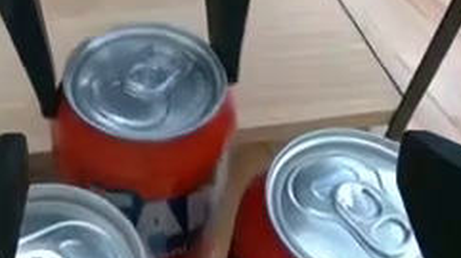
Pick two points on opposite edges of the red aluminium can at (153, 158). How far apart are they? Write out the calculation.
Physical span ≈ 5.6 cm
Edge pixels: (54, 134), (220, 174)
Span in the image = √((220 - 54)² + (174 - 134)²) = 171 px
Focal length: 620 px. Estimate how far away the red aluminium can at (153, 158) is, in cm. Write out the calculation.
Distance from the camera = focal length × physical span / span in the image = 620 × 5.6 / 171 = 20.3 cm
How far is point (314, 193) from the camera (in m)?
0.173
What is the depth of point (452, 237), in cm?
9.0
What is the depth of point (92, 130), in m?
0.191
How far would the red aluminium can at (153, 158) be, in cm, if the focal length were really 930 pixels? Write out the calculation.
Distance from the camera = focal length × physical span / span in the image = 930 × 5.6 / 171 = 30.5 cm
